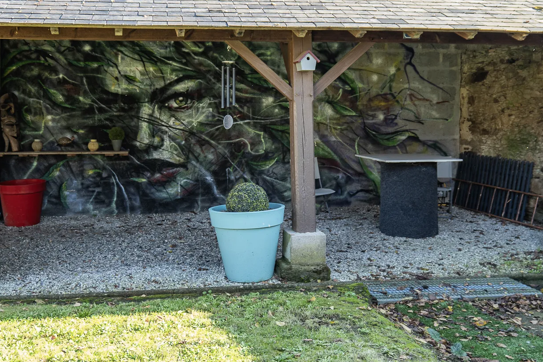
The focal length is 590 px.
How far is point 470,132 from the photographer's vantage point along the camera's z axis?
924 centimetres

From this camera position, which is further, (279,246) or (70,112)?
(70,112)

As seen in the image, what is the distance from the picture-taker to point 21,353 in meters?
3.55

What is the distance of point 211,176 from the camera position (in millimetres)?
9050

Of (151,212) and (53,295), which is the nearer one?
(53,295)

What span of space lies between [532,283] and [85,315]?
12.9 feet

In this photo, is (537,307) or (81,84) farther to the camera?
(81,84)

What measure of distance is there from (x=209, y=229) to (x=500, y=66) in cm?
483

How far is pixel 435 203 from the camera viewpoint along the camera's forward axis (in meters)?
7.18

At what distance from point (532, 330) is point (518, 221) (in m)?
4.00

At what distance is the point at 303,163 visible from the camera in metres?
5.52

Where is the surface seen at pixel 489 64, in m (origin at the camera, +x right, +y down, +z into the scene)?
(3.32, -1.77, 8.73)

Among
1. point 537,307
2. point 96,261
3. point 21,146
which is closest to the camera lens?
point 537,307

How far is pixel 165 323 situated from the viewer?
4.12 metres

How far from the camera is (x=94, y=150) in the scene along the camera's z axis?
8.61 meters

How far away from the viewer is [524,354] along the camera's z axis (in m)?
3.82

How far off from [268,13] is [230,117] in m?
3.66

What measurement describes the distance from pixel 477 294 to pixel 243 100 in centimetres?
503

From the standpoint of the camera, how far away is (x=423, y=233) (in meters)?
7.16

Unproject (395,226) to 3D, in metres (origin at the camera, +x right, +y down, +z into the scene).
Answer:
(1.54, 0.57, 7.26)

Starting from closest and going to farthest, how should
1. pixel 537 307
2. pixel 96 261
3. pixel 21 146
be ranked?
pixel 537 307, pixel 96 261, pixel 21 146

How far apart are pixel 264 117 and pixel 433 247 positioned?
3562 millimetres

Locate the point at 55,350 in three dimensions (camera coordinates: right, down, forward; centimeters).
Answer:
(-125, 99, 362)
